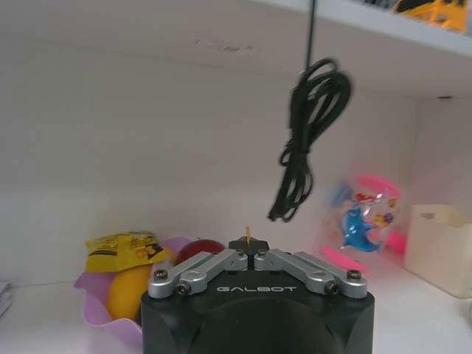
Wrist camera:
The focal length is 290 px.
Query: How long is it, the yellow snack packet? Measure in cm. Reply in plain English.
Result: Physically, the yellow snack packet is about 8 cm in length.
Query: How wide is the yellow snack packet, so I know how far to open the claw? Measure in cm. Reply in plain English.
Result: The real-world width of the yellow snack packet is close to 4 cm.
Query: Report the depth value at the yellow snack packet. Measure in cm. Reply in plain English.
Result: Looking through the camera, the yellow snack packet is about 35 cm away.
